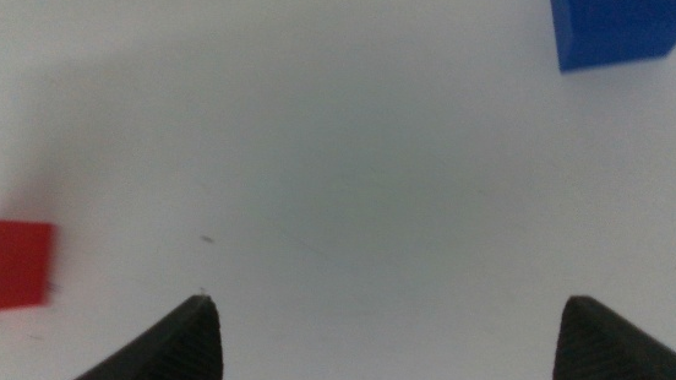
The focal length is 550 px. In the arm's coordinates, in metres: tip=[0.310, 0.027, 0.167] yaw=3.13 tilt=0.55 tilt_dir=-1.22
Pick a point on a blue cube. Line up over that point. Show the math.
Blue cube: pixel (625, 12)
Where the gripper would land: (438, 310)
Gap right in the picture ~ 0.083 m
Gap up in the picture ~ 0.125 m
Picture right, in the arm's axes = (cos(yaw), sin(yaw)) = (cos(3.13), sin(3.13)) = (-1.000, 0.012)
Picture up, in the arm's axes = (-sin(yaw), cos(yaw)) = (-0.012, -1.000)
Move = gap right * picture right + gap up * picture up = 0.083 * (-1.000, 0.012) + 0.125 * (-0.012, -1.000) = (-0.085, -0.124) m
New position = tip + move = (0.310, 0.027) + (-0.085, -0.124) = (0.225, -0.097) m
Distance to move = sqrt((-0.085)**2 + (-0.124)**2) = 0.150 m
Lined up before moving (within 0.02 m)? 0.150 >= 0.02, so no
